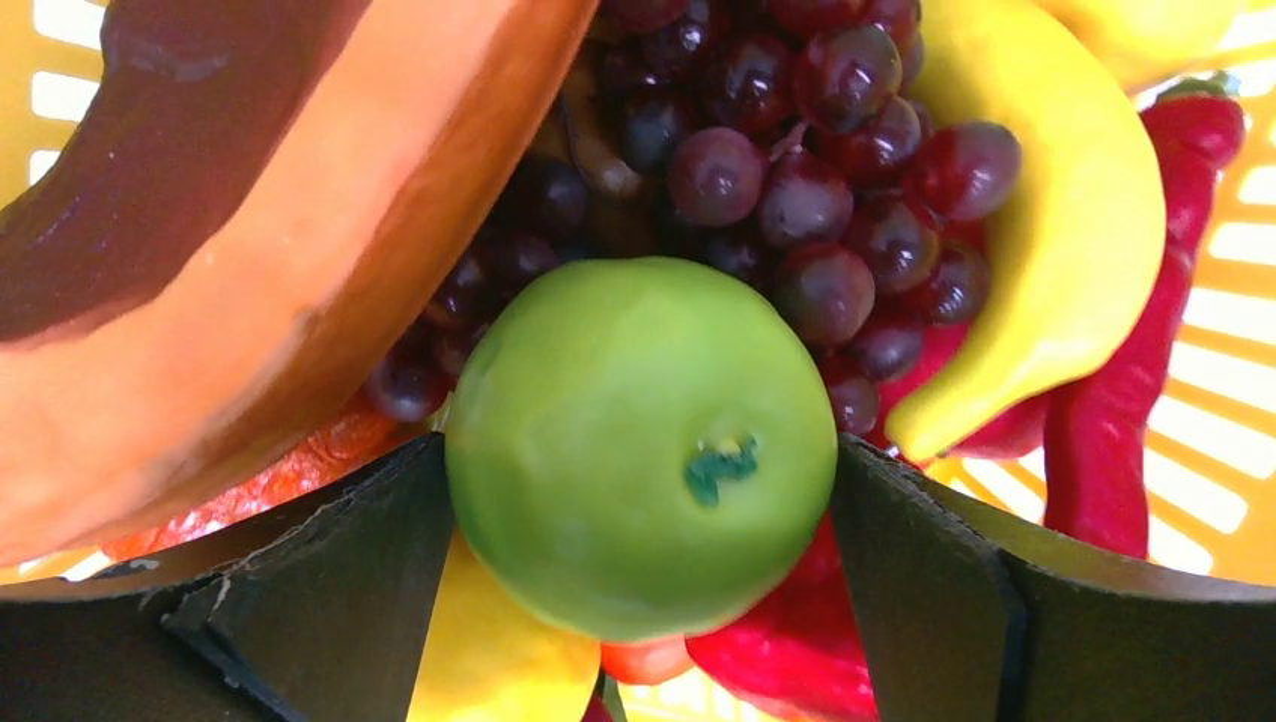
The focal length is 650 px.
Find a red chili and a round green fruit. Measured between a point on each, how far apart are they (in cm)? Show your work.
Red chili: at (1145, 346), depth: about 14.6 cm
Round green fruit: at (638, 442), depth: about 10.6 cm
Difference in the image plane: about 11.9 cm
Depth difference = 14.6 - 10.6 = 4.0 cm
Distance = sqrt(difference in the image plane^2 + depth difference^2) = sqrt(11.9^2 + 4.0^2) = 12.6 cm
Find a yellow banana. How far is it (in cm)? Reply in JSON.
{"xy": [1054, 242], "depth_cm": 13.5}
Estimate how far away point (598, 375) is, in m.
0.107
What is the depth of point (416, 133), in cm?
9.5
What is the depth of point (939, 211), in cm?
13.5
